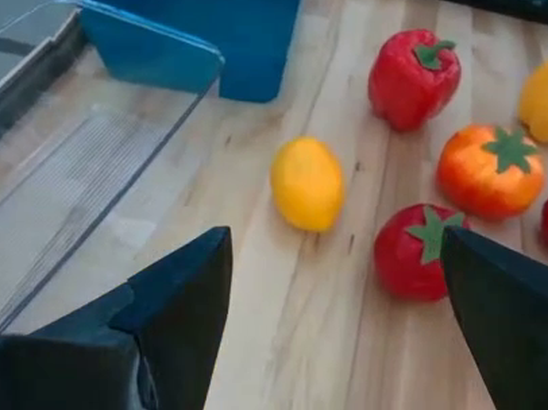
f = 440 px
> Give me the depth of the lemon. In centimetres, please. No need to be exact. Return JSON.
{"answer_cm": 32}
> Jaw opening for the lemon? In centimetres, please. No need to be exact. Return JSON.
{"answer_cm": 5}
